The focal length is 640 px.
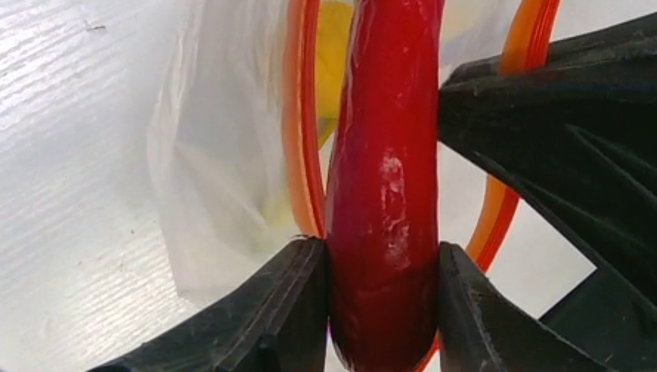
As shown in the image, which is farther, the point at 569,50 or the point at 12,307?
the point at 12,307

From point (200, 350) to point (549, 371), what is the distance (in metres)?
0.044

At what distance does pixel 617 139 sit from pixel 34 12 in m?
0.279

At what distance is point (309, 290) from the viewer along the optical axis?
4.57 inches

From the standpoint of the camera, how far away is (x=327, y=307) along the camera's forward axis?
0.135 m

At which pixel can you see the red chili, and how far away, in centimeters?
(402, 71), 13.3 centimeters

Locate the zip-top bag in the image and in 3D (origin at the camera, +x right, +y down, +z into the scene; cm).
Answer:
(225,145), at (-5.4, -2.2, 35.2)

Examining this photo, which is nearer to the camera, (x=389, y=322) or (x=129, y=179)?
(x=389, y=322)

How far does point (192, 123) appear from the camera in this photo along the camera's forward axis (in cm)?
34.5

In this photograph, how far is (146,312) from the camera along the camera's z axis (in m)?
0.346

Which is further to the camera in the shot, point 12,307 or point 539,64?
point 12,307

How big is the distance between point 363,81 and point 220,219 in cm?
23.4

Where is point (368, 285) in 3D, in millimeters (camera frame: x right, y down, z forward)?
(9, 20, 132)

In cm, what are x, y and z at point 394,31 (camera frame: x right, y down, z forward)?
(1.4, -3.2, 13.4)

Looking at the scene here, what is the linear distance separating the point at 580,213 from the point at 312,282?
6.7 cm

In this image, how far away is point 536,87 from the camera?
13.1cm

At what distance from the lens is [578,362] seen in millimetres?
75

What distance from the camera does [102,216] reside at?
33.3 centimetres

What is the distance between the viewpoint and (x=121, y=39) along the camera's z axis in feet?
1.078
